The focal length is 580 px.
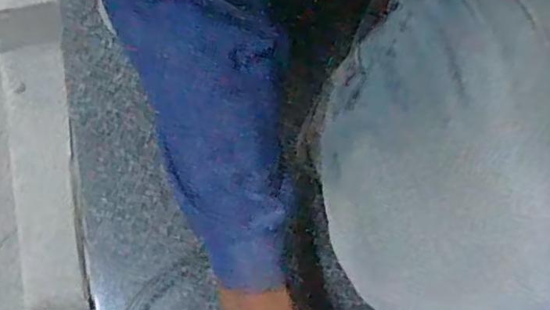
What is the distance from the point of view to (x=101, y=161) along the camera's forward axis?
2.012 feet

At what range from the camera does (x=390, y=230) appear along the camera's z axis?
0.229m

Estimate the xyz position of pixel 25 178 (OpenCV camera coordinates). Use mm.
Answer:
(-340, 32, 740)

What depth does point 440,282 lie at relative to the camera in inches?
9.04

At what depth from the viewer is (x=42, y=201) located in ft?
2.407

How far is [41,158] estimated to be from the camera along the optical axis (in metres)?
0.746

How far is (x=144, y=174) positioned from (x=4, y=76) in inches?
12.11

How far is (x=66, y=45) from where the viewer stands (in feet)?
2.071

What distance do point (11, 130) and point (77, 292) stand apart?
0.244 metres

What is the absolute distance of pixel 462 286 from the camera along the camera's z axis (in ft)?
0.747

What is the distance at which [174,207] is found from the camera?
60.5 centimetres

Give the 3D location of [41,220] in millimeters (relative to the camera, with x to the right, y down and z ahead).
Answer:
(-315, 88, 728)

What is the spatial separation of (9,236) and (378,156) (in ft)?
2.073

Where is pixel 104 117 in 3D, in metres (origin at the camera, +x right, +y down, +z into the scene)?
(-0.192, -0.041, 0.625)

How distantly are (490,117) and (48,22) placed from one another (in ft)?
2.198

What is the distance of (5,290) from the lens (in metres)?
0.698
